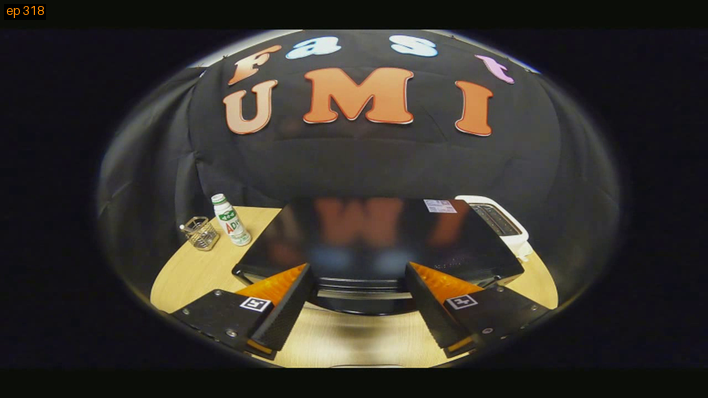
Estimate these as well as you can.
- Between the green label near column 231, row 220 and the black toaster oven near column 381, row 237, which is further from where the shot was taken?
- the green label
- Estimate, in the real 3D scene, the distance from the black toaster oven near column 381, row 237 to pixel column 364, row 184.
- 472 millimeters
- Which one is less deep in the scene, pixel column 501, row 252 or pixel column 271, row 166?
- pixel column 501, row 252
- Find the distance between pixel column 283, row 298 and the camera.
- 89 millimeters
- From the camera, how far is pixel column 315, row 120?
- 566 millimeters
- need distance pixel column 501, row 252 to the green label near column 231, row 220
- 596 millimeters
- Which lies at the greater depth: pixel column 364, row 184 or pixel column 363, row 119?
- pixel column 364, row 184
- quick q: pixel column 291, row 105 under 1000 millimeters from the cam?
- yes
